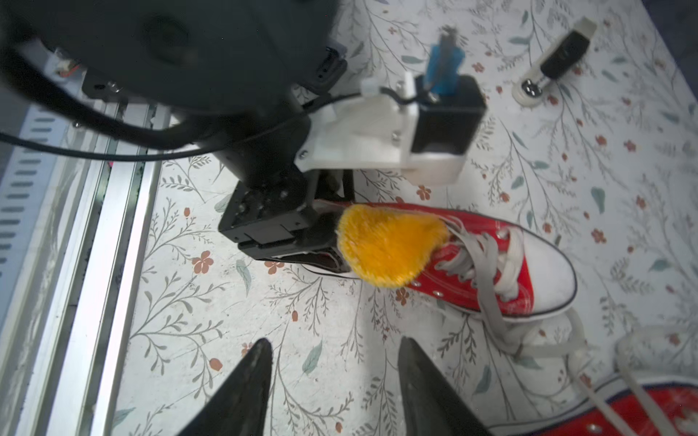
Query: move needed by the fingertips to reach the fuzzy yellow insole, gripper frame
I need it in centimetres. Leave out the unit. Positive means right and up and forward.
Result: 2.7, 1.2, 5.3
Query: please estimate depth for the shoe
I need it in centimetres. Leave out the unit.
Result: 18.3
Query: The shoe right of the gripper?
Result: yes
